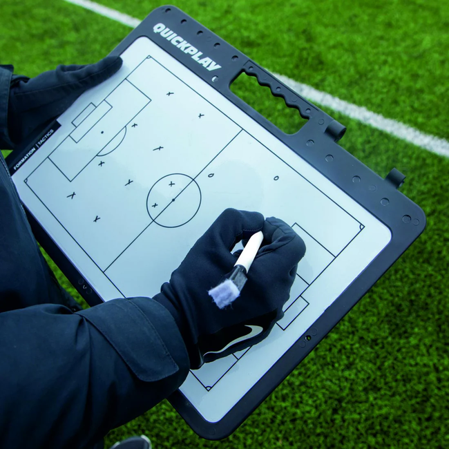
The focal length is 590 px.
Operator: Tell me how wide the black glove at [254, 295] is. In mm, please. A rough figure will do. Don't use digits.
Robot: one hundred six millimetres
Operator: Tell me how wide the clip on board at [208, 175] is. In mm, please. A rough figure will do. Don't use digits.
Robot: three hundred seventy millimetres
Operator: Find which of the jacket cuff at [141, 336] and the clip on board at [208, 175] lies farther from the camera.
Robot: the clip on board
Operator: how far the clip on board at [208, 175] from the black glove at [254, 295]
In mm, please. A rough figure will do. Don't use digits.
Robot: one hundred fifty-two millimetres
